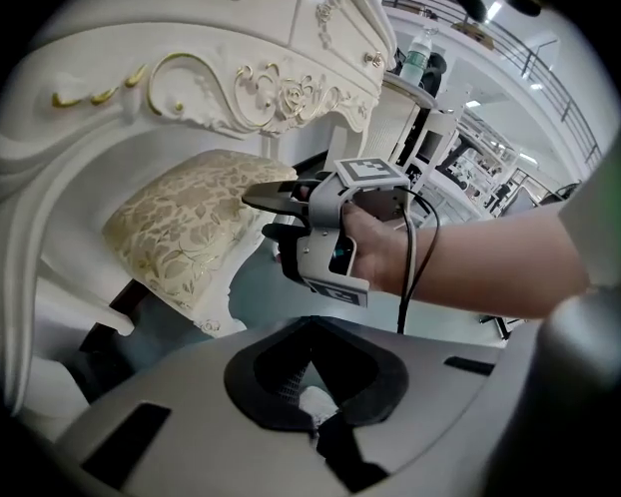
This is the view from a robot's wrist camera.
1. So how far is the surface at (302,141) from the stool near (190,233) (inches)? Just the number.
40.3
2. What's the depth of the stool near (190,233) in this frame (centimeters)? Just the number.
14.7
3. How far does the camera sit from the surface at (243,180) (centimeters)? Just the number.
22.6
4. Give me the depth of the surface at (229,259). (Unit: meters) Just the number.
0.175
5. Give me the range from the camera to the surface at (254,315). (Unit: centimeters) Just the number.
48.2
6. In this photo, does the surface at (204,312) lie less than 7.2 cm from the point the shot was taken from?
No
